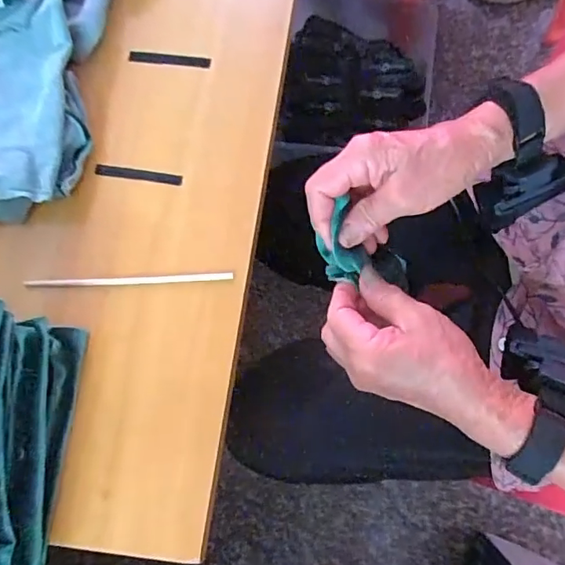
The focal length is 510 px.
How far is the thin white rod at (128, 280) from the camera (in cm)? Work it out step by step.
Edge pixels: (24, 285), (234, 276)
Actual span ≈ 16.8 cm
Span in pixels = √((234 - 24)² + (285 - 276)²) = 210 px
Distance = focal length · actual span / span in pixels = 510 · 16.8 / 210 = 40.8 cm
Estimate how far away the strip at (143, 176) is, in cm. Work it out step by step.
Edge pixels: (94, 169), (182, 180)
Actual span ≈ 7.5 cm
Span in pixels = √((182 - 94)² + (180 - 169)²) = 89 px
Distance = focal length · actual span / span in pixels = 510 · 7.5 / 89 = 43.0 cm
